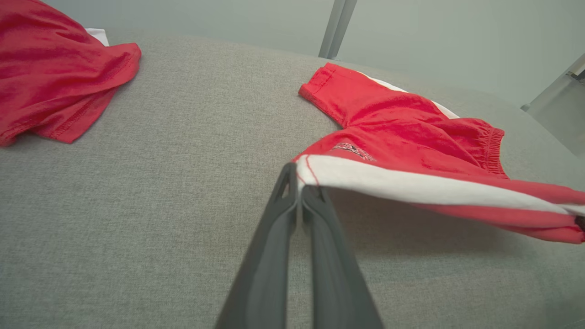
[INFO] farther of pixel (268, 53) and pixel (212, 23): Pixel (212, 23).
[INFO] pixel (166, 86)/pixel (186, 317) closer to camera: Pixel (186, 317).
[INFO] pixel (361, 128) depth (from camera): 0.285 meters.
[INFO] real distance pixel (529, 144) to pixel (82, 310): 0.662 meters.
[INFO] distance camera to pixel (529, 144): 0.403 meters.
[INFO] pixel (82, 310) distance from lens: 0.142 meters.
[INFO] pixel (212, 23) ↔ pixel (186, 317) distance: 0.713 meters.
